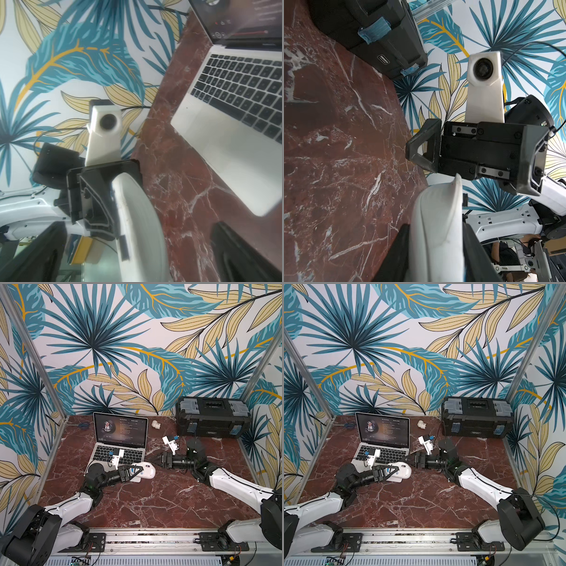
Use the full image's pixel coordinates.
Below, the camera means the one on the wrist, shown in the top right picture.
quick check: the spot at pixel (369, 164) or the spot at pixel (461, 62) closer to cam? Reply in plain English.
Looking at the spot at pixel (369, 164) and the spot at pixel (461, 62), what sits nearer the lens is the spot at pixel (369, 164).
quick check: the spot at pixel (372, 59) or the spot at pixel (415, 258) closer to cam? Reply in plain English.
Looking at the spot at pixel (372, 59) and the spot at pixel (415, 258), what sits nearer the lens is the spot at pixel (415, 258).
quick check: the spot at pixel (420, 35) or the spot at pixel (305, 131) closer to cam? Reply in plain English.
Looking at the spot at pixel (420, 35) and the spot at pixel (305, 131), what sits nearer the lens is the spot at pixel (305, 131).
